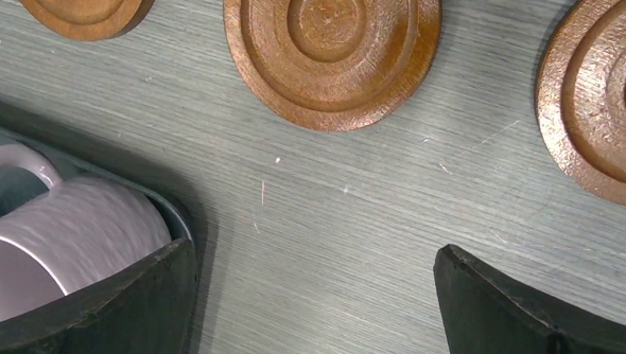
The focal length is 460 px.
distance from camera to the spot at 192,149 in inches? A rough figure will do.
11 inches
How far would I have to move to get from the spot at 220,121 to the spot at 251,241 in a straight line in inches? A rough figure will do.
3 inches
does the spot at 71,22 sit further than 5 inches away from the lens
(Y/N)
Y
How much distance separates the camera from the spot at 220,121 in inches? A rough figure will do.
11 inches
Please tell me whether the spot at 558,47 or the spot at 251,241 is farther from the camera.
the spot at 251,241
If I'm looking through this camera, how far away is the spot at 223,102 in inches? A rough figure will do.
11 inches
